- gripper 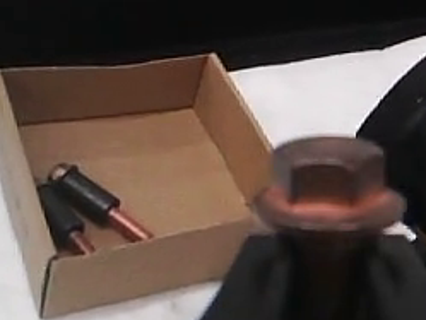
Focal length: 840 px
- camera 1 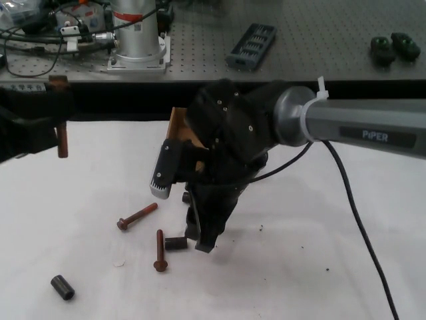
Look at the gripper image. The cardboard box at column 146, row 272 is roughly 15.7cm across.
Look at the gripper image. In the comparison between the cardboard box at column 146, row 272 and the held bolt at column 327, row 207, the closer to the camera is the held bolt.
